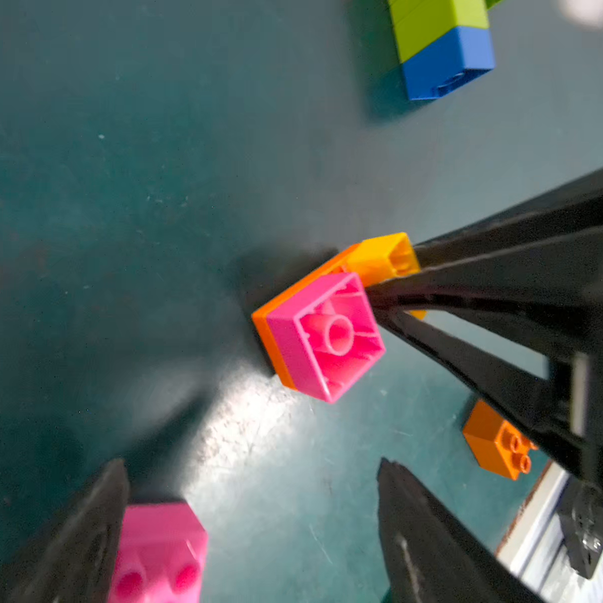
1. Work out how much the end effector should move sideways and vertically to point at the loose magenta brick near (159,553). I need it in cm. Format: JSON Use signs: + is left and up.
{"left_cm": 3, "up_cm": -1}
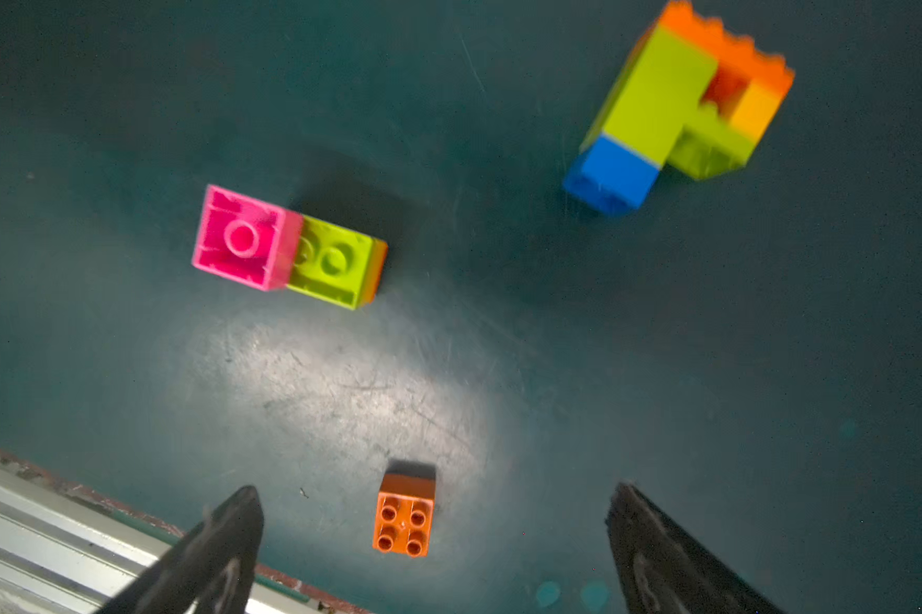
2. Work out how much the end effector should move sideways and vertically to point at the orange brick near (402,516). I need it in cm. Format: JSON Positive means left and up.
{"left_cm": 2, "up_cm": -10}
